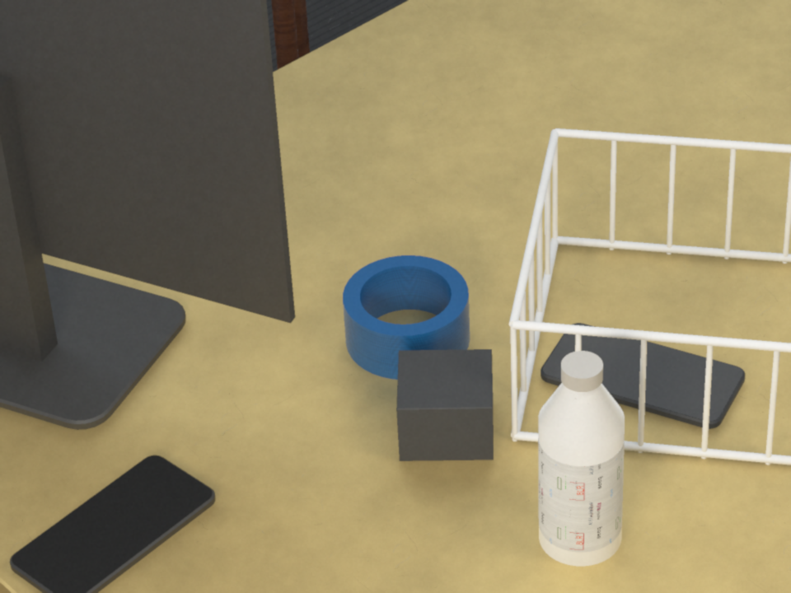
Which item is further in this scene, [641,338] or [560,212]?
[560,212]

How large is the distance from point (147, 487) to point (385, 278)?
28.4 centimetres

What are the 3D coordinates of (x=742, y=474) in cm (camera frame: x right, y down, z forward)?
(27.1, 13.9, 183.0)

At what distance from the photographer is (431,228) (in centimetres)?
208.7

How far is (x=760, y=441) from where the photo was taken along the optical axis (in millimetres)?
1858

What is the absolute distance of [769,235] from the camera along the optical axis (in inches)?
81.02

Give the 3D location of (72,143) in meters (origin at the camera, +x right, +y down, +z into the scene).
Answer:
(-0.250, -0.118, 1.816)

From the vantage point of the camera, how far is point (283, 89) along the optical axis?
226.4 centimetres

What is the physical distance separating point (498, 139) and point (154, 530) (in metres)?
0.579

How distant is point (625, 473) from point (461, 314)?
197 millimetres

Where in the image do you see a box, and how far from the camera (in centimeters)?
[445, 405], 182.2 centimeters

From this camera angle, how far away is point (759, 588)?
5.699 ft

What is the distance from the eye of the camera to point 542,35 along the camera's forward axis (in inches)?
91.20

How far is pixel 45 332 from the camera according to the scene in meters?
1.948

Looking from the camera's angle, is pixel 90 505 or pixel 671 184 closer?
pixel 90 505

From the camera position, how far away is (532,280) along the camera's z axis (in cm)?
189.3

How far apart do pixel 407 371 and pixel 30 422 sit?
1.033 feet
